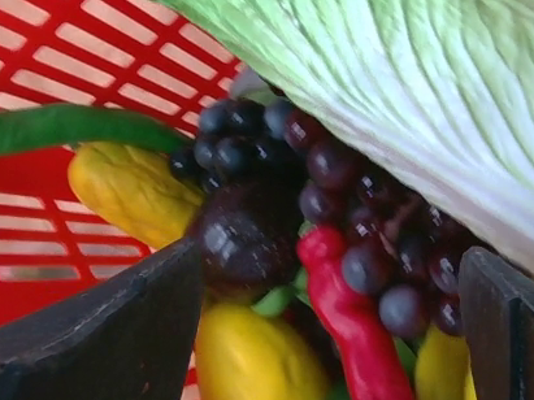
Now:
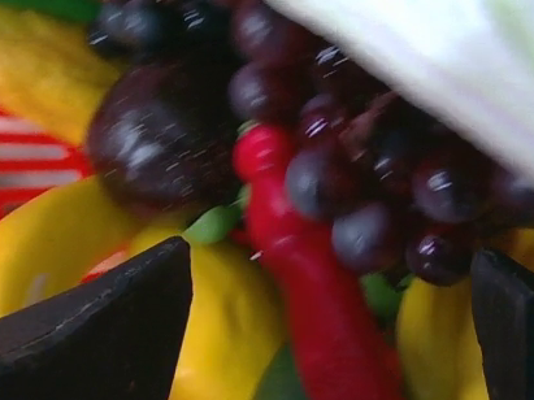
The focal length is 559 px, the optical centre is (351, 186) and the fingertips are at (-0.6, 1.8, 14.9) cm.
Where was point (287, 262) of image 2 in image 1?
[342, 326]
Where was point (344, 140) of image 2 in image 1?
[383, 240]
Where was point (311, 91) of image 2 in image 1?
[356, 205]
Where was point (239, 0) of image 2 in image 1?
[312, 143]
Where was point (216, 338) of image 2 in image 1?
[276, 388]
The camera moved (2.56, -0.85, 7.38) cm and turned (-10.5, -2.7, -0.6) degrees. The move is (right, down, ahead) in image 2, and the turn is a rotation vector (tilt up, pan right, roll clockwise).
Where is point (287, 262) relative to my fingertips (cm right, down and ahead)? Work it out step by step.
In image 1: (342, 326)
Lens distortion: small
With the camera's turn undone = (342, 326) rotated by (10.5, 2.7, 0.6) degrees = (367, 221)
Shift in x = 367 - 287 = 80 px
Pixels from centre = 367 - 351 = 16 px
Depth = (focal length * move right - pixels from centre * move ahead) / shift = (559 * 2.56 - 16 * 7.38) / 80 = (1431.04 - 118.08) / 80 = 1312.96 / 80 = 16.4 cm
Right of the camera = (x - centre x) * depth / focal length = (287 - 351) * 16.4 / 559 = -1.9 cm
Down from the camera = (y - centre y) * depth / focal length = (262 - 186) * 16.4 / 559 = 2.2 cm
Offset = (right, down, depth) - fingertips = (-1.9, 2.2, 16.4) - (-0.6, 1.8, 14.9) = (-1.3, 0.4, 1.5) cm
Would closing now pinch that exact spot? maybe
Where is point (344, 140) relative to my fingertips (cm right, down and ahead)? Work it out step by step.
In image 1: (383, 240)
Lens distortion: small
With the camera's turn undone = (383, 240) rotated by (10.5, 2.7, 0.6) degrees = (410, 138)
Shift in x = 410 - 344 = 66 px
Pixels from centre = 410 - 351 = 59 px
Depth = (focal length * move right - pixels from centre * move ahead) / shift = (559 * 2.56 - 59 * 7.38) / 66 = (1431.04 - 435.42) / 66 = 995.62 / 66 = 15.1 cm
Right of the camera = (x - centre x) * depth / focal length = (344 - 351) * 15.1 / 559 = -0.2 cm
Down from the camera = (y - centre y) * depth / focal length = (140 - 186) * 15.1 / 559 = -1.2 cm
Offset = (right, down, depth) - fingertips = (-0.2, -1.2, 15.1) - (-0.6, 1.8, 14.9) = (0.4, -3.0, 0.2) cm
Would closing now pinch that exact spot? no
